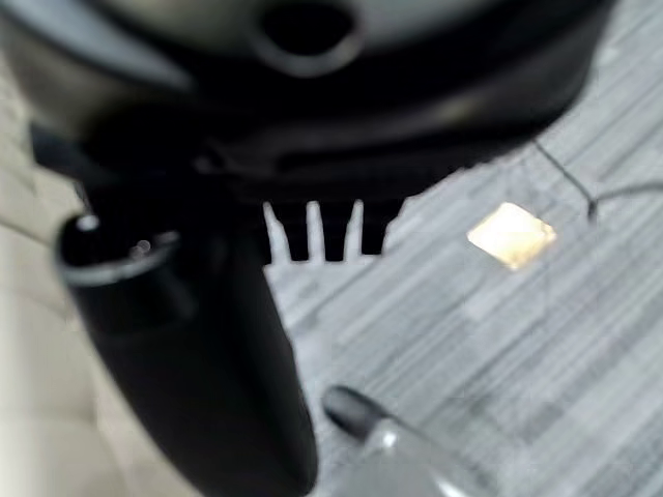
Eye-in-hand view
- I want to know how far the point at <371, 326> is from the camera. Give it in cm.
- approx. 63.8cm
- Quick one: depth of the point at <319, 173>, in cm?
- approx. 6.4cm
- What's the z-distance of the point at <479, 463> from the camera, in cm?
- approx. 52.1cm
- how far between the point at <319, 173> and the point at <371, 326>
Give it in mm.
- approx. 601mm
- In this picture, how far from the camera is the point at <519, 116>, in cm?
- approx. 5.6cm
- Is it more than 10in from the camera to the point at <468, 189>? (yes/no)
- yes
